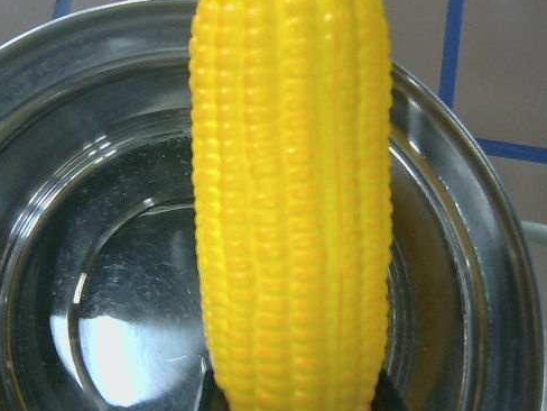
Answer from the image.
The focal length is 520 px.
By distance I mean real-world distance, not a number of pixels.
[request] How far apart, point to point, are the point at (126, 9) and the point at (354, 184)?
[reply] 12.2 centimeters
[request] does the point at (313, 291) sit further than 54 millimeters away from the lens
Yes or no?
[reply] Yes
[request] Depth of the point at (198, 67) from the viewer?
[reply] 12.7 centimeters
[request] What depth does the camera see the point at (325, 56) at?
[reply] 12.0 centimeters
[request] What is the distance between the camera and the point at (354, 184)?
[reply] 12.7 centimeters
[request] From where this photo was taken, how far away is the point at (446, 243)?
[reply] 20.4 centimeters
